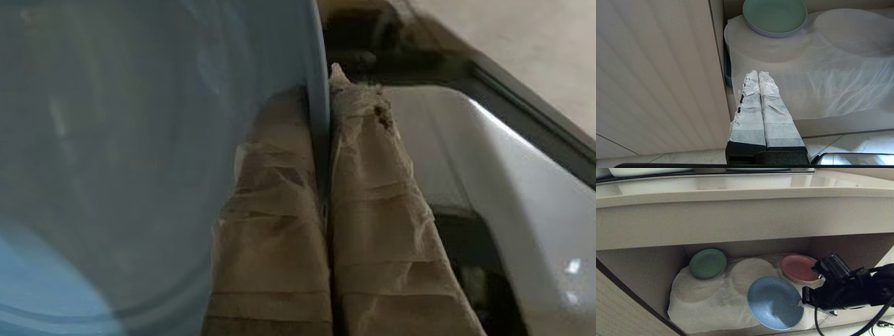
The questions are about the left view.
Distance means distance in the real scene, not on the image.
Pixel (62, 57) and pixel (217, 131) sit about 5.0 cm from each other.
Pixel (217, 131) lies at roughly 16.1 cm from the camera.
Between pixel (238, 22) and pixel (33, 229), the lens is nearest to pixel (238, 22).
Of pixel (478, 33) and pixel (48, 270), the shallower in depth is pixel (48, 270).
The depth of pixel (62, 57) is 17.2 cm.
The distance from the camera to pixel (245, 108) comes out to 15.3 cm.
Measured point to point, pixel (33, 229) and pixel (238, 22) are 9.2 cm apart.
